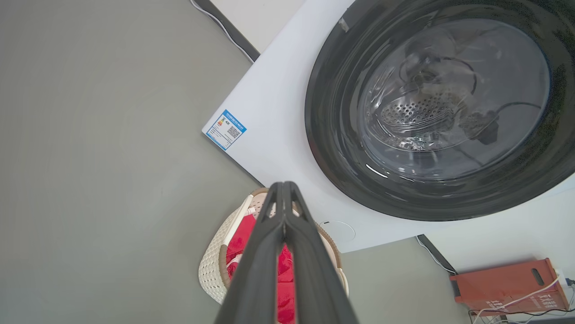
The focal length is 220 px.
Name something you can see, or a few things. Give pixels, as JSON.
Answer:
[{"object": "orange-red box", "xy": [505, 285]}, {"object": "basket", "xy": [215, 265]}]

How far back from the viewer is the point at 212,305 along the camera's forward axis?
0.425 m
